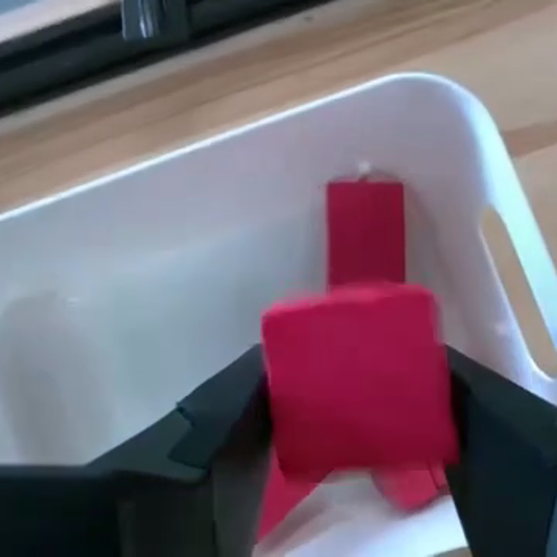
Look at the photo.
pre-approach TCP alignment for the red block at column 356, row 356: left: 3 mm and up: 15 mm
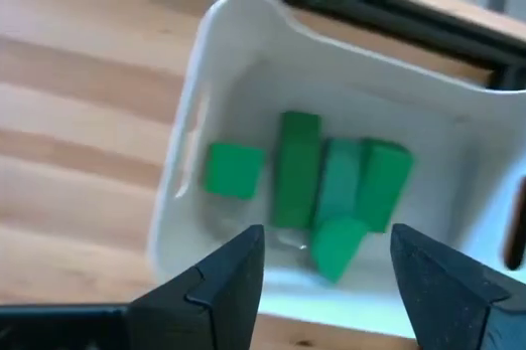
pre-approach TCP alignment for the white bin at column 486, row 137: right: 112 mm and up: 7 mm
